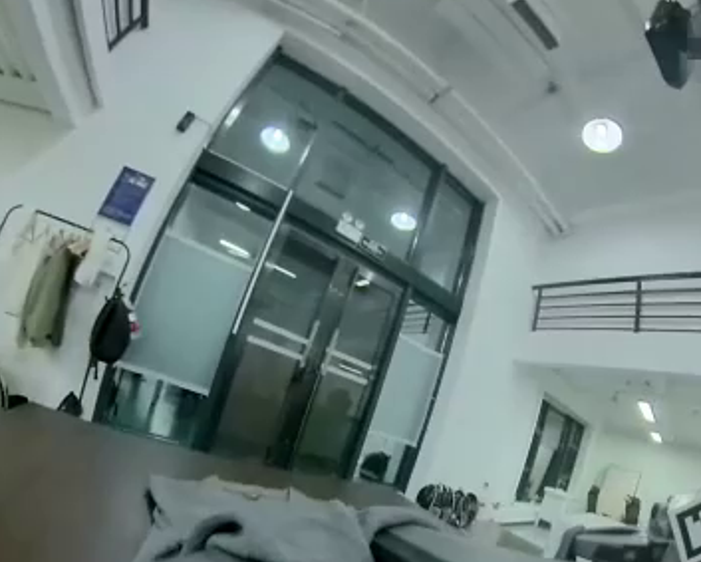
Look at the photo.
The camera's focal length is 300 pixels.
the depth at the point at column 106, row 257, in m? It's 1.794 m away.
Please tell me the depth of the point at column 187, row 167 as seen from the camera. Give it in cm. It's 247.3 cm away.
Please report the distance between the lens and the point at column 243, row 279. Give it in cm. Roughly 274.1 cm from the viewpoint.
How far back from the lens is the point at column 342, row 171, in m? The camera is 3.530 m from the point at column 342, row 171.
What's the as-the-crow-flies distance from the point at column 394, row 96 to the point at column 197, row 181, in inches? About 98.2 in apart.
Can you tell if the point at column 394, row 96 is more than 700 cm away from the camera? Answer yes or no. No.
